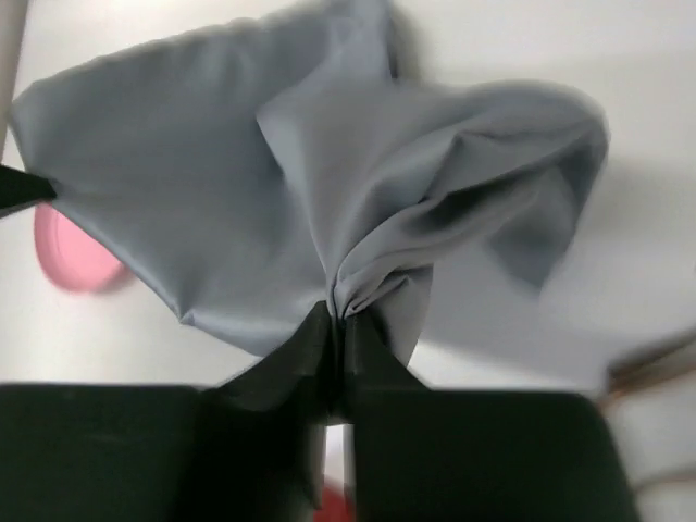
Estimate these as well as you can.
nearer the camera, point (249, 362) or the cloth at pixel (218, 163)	the cloth at pixel (218, 163)
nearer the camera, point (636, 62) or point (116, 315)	point (636, 62)
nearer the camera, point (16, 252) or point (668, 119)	point (668, 119)
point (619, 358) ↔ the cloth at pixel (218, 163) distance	32.5 cm
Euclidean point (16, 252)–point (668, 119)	76.4 cm
